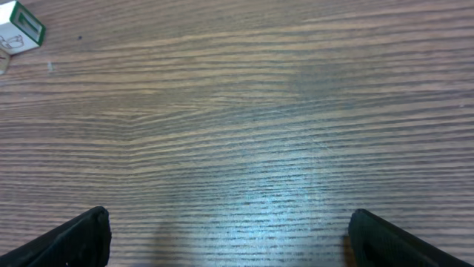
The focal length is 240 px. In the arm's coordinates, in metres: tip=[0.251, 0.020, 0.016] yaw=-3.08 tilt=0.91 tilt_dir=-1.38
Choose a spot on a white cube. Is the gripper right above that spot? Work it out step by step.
White cube: pixel (22, 29)
Going straight down, the gripper lands at: (243, 227)
Error right in the picture ≈ -0.192 m
Error up in the picture ≈ 0.163 m
Picture right, in the arm's axes = (cos(yaw), sin(yaw)) = (cos(-3.08), sin(-3.08)) = (-0.998, -0.062)
Picture up, in the arm's axes = (-sin(yaw), cos(yaw)) = (0.062, -0.998)
Move = error right × picture right + error up × picture up = -0.192 × (-0.998, -0.062) + 0.163 × (0.062, -0.998) = (0.202, -0.151) m
Goal = tip + move = (0.251, 0.020) + (0.202, -0.151) = (0.453, -0.131) m
Distance to move = √(0.202² + (-0.151)²) = 0.252 m
Lined up (within 0.02 m)? 0.252 ≥ 0.02, so no
